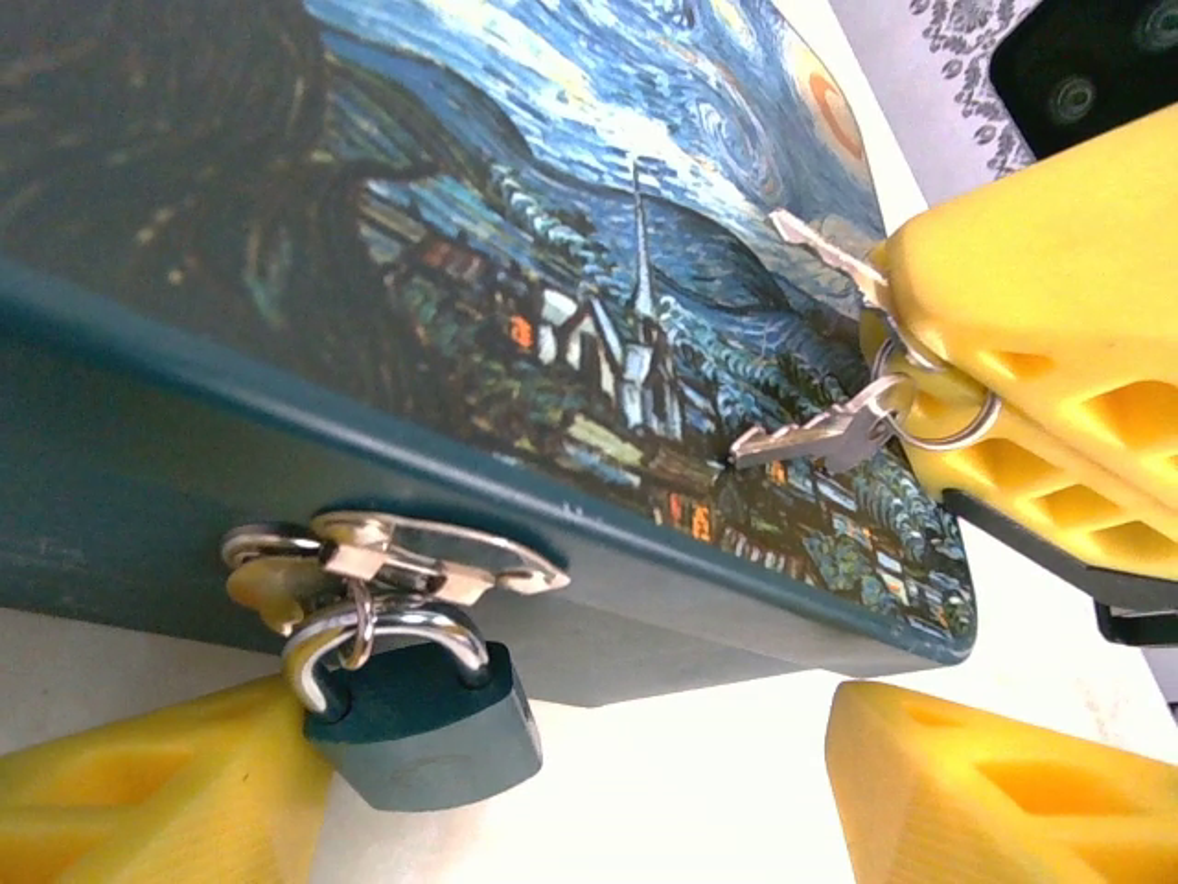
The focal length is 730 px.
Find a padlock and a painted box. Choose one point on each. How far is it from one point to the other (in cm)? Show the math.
Padlock: pixel (424, 709), depth ≈ 7.8 cm
Painted box: pixel (553, 277), depth ≈ 6.8 cm
Gap across the image ≈ 4.7 cm
Depth gap = 7.8 - 6.8 = 1.0 cm
Total distance = √(gap across the image² + depth gap²) = √(4.7² + 1.0²) = 4.8 cm
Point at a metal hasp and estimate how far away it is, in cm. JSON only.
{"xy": [396, 553], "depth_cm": 6.0}
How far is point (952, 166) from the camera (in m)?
0.58
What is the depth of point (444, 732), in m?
0.08
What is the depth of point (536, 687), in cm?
13.0
